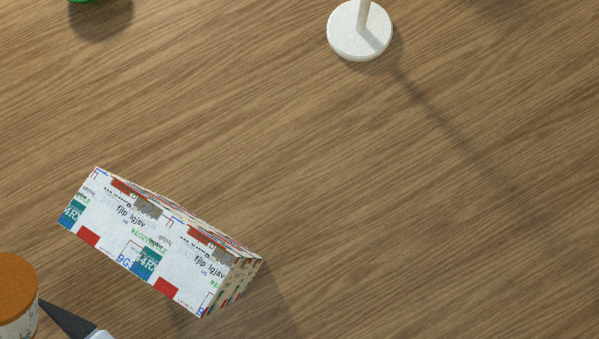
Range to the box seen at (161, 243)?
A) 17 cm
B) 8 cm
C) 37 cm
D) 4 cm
C)
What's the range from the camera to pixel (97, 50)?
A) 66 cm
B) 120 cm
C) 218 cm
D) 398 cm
A)
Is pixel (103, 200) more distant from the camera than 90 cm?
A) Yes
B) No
B)
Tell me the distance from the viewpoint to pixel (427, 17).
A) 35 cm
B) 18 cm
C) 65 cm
C)
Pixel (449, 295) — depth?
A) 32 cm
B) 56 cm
B)
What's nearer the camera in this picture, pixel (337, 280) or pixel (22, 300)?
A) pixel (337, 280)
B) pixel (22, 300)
B)
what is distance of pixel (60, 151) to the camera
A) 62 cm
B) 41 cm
A)
